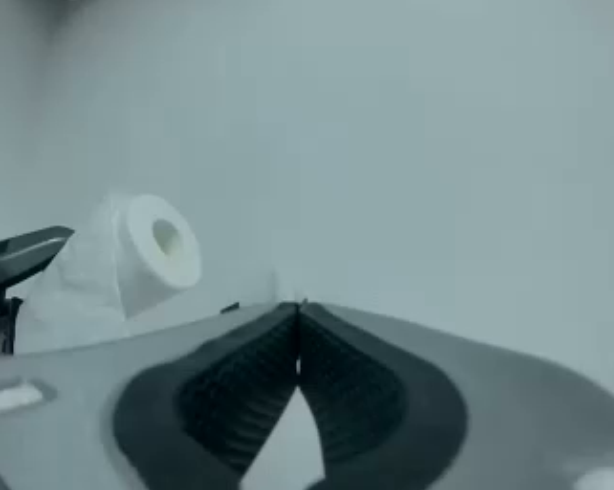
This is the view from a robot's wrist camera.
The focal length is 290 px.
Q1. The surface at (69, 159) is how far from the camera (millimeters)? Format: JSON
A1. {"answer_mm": 867}

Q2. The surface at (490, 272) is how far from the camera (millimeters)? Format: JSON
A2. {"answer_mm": 632}

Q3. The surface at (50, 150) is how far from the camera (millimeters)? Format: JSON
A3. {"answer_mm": 892}

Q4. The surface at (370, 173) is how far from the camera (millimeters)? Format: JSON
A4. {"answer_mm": 690}

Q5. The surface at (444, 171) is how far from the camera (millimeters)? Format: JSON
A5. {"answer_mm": 654}

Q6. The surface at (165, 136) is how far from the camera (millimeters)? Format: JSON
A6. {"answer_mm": 793}

